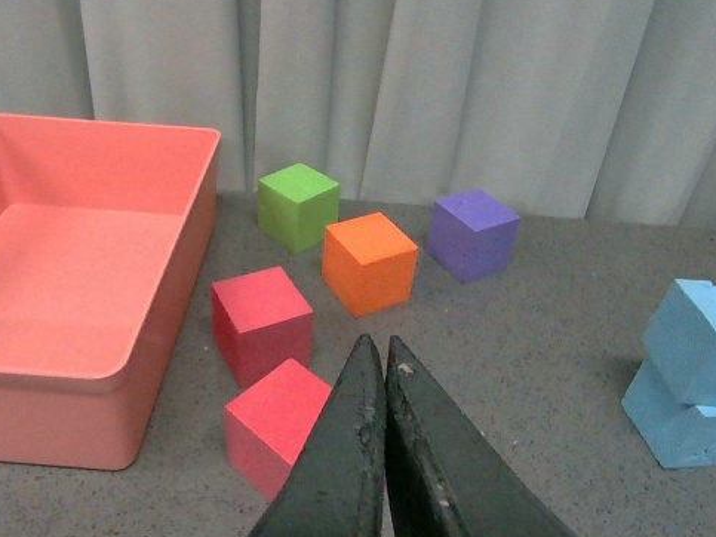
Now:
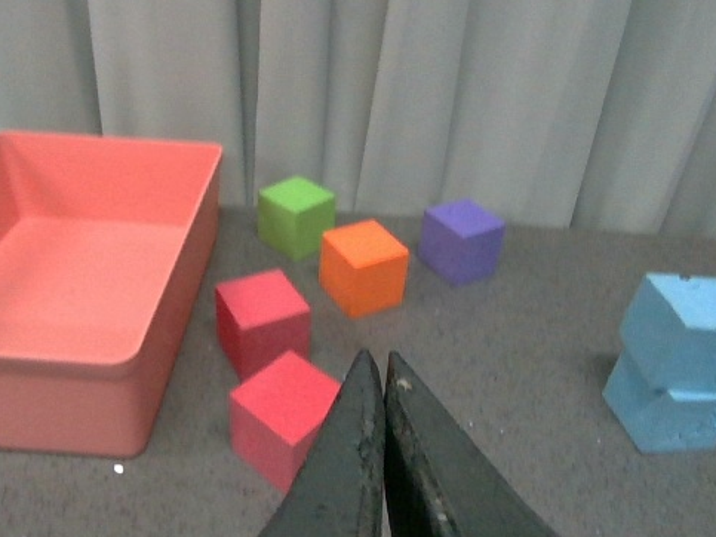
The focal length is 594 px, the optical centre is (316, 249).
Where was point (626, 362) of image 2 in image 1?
[649, 372]
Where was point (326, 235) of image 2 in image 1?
[330, 228]
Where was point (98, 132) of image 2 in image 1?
[90, 116]
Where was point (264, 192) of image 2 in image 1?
[265, 179]
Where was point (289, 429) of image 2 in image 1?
[289, 445]
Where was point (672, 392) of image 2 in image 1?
[701, 407]
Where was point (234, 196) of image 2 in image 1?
[234, 182]
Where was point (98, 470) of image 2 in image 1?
[85, 485]
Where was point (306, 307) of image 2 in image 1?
[308, 309]
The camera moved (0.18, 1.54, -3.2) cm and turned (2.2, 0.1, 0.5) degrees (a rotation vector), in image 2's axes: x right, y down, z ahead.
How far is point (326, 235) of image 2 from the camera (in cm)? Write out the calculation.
Same point in image 1: (330, 228)
Lens distortion: small
Corrected for the turn = (330, 228) rotated by (-2.2, -0.1, -0.5) degrees = (329, 251)
Parallax in y = 251 - 235 = 16 px
Pixels from centre = 251 - 249 = 2 px
Depth = (focal length * move down - pixels from centre * move ahead) / parallax = (594 * 1.54 - 2 * (-3.2)) / 16 = (914.76 - (-6.4)) / 16 = 921.16 / 16 = 57.6 cm
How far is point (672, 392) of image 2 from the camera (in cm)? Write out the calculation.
Same point in image 1: (701, 407)
Lens distortion: small
Corrected for the turn = (701, 407) rotated by (-2.2, -0.1, -0.5) degrees = (705, 428)
Parallax in y = 428 - 392 = 36 px
Pixels from centre = 428 - 249 = 179 px
Depth = (focal length * move down - pixels from centre * move ahead) / parallax = (594 * 1.54 - 179 * (-3.2)) / 36 = (914.76 - (-572.8)) / 36 = 1487.56 / 36 = 41.3 cm
